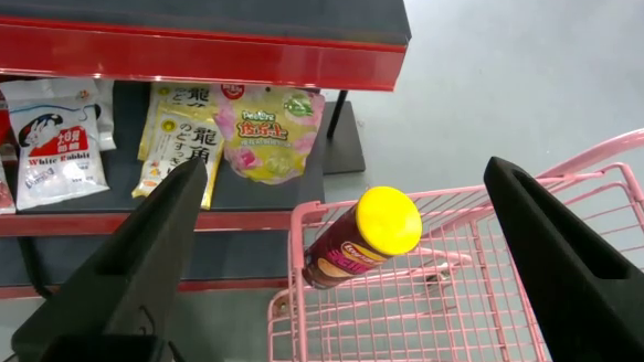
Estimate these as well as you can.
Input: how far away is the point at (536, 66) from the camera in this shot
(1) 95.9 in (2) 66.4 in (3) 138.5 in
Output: 2
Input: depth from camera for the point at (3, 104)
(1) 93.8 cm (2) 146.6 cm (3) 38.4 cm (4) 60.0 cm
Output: 4
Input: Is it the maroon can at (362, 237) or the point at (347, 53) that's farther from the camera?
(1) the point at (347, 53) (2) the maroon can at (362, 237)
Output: 2
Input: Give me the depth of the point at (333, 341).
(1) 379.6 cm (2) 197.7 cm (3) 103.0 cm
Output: 3
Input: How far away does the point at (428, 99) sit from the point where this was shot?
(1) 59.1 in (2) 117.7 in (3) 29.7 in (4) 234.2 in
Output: 1
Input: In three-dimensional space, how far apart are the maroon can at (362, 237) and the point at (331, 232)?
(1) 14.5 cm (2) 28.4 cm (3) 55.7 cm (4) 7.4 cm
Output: 4
